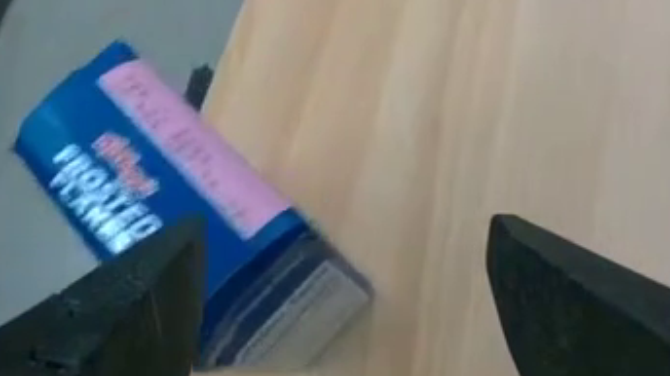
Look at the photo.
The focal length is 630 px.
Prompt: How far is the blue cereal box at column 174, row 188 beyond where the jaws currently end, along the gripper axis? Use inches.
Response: 1.4 inches

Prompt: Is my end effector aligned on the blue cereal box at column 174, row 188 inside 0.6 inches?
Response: no

